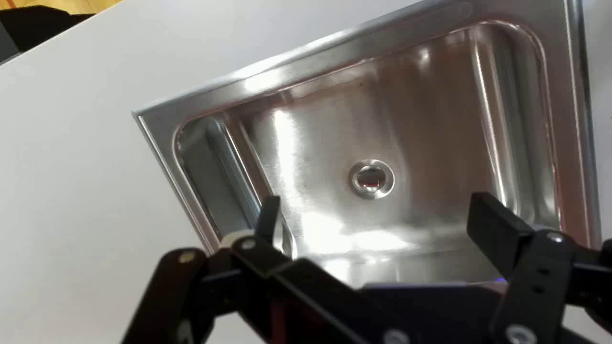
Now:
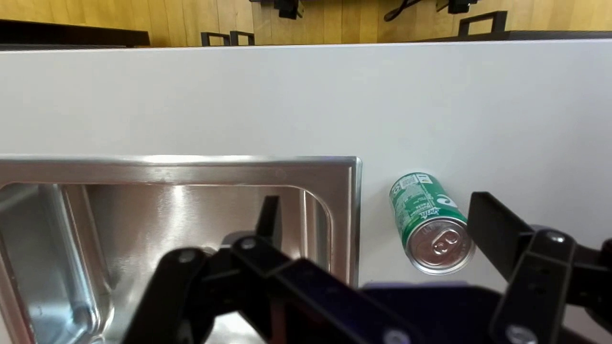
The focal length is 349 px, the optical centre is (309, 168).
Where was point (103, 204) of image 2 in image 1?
[261, 138]
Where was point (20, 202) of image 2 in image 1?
[197, 144]
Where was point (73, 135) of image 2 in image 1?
[230, 48]
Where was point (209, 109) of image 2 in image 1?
out of view
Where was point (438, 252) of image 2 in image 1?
out of view
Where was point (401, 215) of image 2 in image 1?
out of view
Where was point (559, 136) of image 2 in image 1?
out of view
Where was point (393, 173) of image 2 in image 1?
out of view
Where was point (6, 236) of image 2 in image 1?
[195, 176]
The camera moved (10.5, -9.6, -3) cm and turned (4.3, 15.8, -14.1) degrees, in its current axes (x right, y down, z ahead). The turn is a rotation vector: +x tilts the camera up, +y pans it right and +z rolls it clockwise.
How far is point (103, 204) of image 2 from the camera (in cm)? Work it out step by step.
Same point in image 1: (261, 138)
Lens distortion: small
Without the rotation = (261, 138) rotated by (-4.3, -15.8, 14.1) degrees = (164, 139)
Shift in y = 139 − 204 = -65 px
Pixels from centre = 139 − 168 = -29 px
Depth = (focal length × move down − pixels from centre × move ahead) / shift = (349 × (-9.6) − (-29) × (-3)) / (-65) = (-3350.4 − 87) / (-65) = -3437.4 / (-65) = 52.9 cm
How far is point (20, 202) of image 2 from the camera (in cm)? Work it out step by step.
Same point in image 1: (197, 144)
Lens distortion: small
Without the rotation = (197, 144) rotated by (-4.3, -15.8, 14.1) degrees = (87, 126)
Shift in y = 126 − 202 = -76 px
Pixels from centre = 126 − 168 = -42 px
Depth = (focal length × move down − pixels from centre × move ahead) / shift = (349 × (-9.6) − (-42) × (-3)) / (-76) = (-3350.4 − 126) / (-76) = -3476.4 / (-76) = 45.7 cm
